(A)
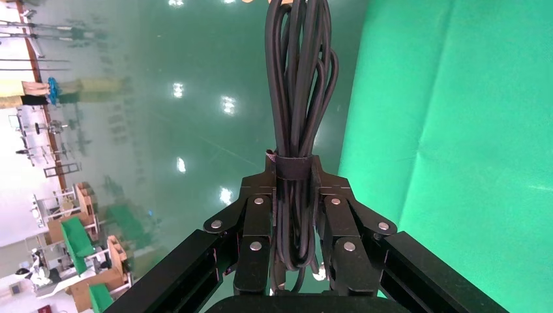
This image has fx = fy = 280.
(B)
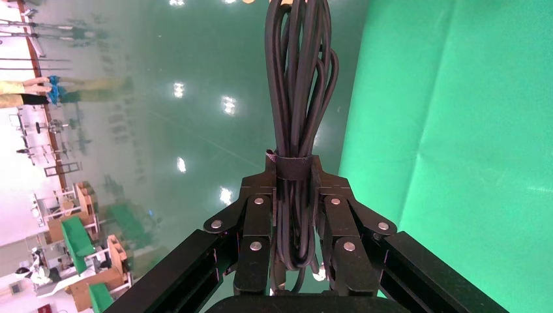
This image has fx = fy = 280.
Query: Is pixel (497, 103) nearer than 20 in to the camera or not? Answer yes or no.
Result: yes
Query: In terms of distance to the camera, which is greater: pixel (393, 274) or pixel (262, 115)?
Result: I think pixel (262, 115).
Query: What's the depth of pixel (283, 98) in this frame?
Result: Approximately 5.7 in.
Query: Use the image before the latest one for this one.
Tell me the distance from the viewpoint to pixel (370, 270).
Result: About 3.3 in.
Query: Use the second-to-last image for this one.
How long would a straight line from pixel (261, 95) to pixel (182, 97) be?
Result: Estimated: 12.5 in.
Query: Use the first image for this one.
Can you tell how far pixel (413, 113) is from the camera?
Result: I'd say 14.8 in.
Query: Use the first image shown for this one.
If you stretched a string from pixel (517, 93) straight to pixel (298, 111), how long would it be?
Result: approx 11.6 in
